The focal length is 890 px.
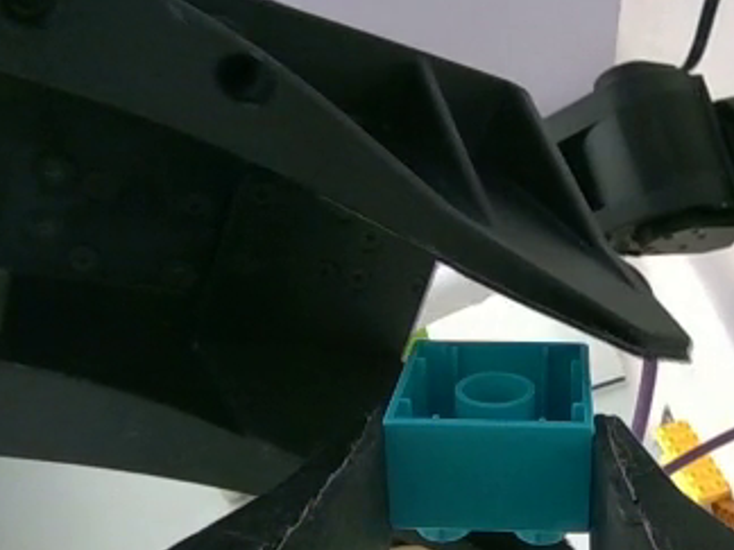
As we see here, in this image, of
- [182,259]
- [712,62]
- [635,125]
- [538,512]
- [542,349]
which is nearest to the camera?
[538,512]

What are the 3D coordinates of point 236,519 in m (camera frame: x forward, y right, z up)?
(0.099, -0.014, -0.026)

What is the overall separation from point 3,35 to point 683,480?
724 millimetres

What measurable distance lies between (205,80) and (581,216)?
68 mm

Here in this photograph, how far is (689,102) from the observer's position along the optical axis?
0.391 metres

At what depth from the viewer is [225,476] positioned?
170 mm

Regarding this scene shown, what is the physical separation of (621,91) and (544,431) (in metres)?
0.301

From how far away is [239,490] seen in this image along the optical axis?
170mm

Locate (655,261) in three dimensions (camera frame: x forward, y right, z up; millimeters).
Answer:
(801, 269, 13)

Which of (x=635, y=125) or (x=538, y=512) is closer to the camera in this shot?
(x=538, y=512)

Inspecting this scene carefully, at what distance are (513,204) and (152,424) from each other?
0.077m

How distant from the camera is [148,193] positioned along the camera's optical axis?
0.578ft

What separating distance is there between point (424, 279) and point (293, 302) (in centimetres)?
3.0

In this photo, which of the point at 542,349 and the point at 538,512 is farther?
the point at 542,349

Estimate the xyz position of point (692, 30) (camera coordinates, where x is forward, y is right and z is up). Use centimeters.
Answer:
(58.6, 22.1, 16.8)

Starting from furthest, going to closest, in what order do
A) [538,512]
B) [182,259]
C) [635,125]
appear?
[635,125] → [182,259] → [538,512]

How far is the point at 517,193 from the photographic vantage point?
6.73 inches

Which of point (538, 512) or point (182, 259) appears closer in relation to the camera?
point (538, 512)

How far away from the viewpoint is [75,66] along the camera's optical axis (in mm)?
146

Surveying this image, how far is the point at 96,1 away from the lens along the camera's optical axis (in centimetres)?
14.3

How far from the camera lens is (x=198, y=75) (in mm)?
146

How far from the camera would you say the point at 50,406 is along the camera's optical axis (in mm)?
170

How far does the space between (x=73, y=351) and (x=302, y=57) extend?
0.068 meters
